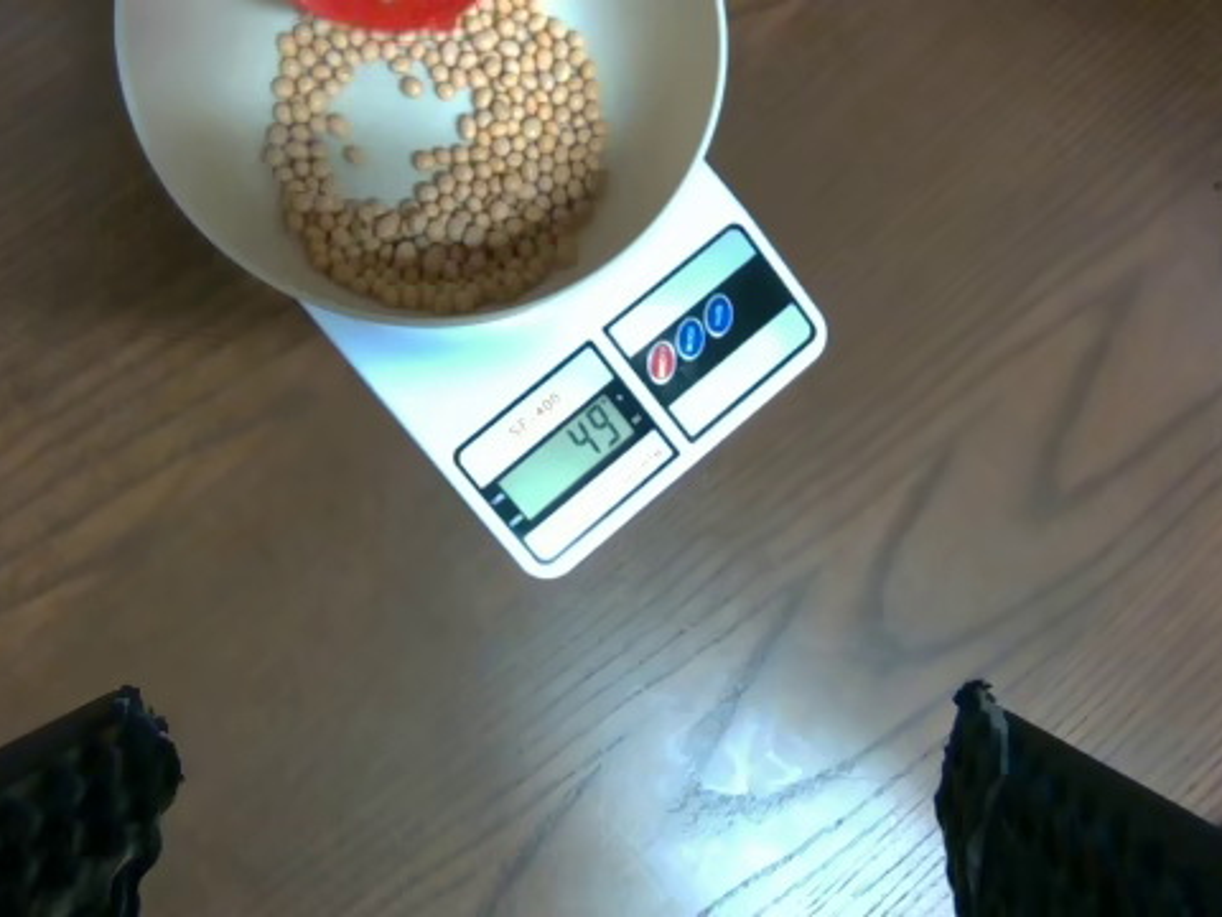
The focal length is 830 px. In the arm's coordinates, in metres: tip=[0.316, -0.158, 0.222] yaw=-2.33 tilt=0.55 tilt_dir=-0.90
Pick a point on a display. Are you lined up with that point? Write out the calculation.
Display: pixel (574, 447)
Going straight down, the gripper lands at: (509, 596)
Error right in the picture ~ 0.023 m
Error up in the picture ~ 0.057 m
Picture right, in the arm's axes = (cos(yaw), sin(yaw)) = (cos(-2.33), sin(-2.33)) = (-0.688, -0.725)
Picture up, in the arm's axes = (-sin(yaw), cos(yaw)) = (0.725, -0.688)
Move = error right * picture right + error up * picture up = 0.023 * (-0.688, -0.725) + 0.057 * (0.725, -0.688) = (0.026, -0.056) m
Target = tip + move = (0.316, -0.158) + (0.026, -0.056) = (0.342, -0.214) m
Length of the move = sqrt(0.026**2 + (-0.056)**2) = 0.062 m
Lined up (within 0.02 m)? 0.062 >= 0.02, so no
